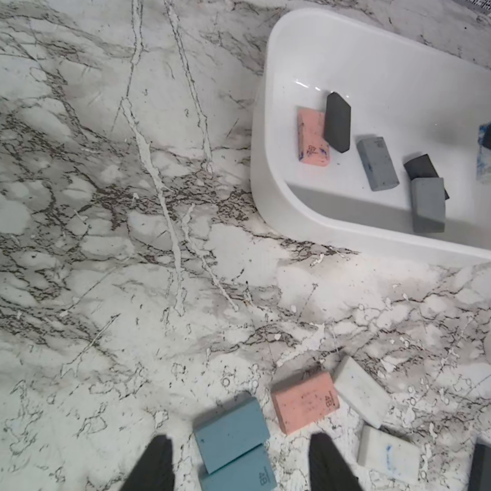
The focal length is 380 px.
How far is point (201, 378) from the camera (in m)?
0.243
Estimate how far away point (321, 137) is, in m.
0.312
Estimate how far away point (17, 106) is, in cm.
25.2
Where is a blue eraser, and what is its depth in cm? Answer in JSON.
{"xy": [243, 480], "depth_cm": 22.8}
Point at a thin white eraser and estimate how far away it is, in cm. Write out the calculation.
Pixel: (359, 389)
Edge pixels: (336, 367), (385, 415)
Apparent size = √((385 - 336)² + (415 - 367)²) = 69 px
Physical size ≈ 4.7 cm
Distance = focal length · physical size / apparent size = 380 · 4.7 / 69 = 25.9 cm
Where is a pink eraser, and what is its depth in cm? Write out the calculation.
Pixel: (303, 403)
Edge pixels: (276, 414), (335, 390)
Apparent size = √((335 - 276)² + (414 - 390)²) = 64 px
Physical size ≈ 4.4 cm
Distance = focal length · physical size / apparent size = 380 · 4.4 / 64 = 26.1 cm
